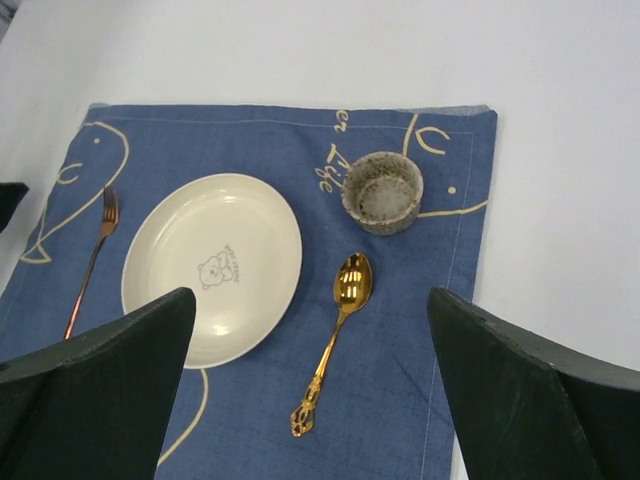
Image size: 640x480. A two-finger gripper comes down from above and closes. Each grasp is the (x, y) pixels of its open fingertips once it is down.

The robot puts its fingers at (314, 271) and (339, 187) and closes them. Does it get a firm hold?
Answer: No

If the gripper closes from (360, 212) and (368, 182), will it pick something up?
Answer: No

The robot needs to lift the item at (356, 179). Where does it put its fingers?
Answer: [[341, 217], [432, 189]]

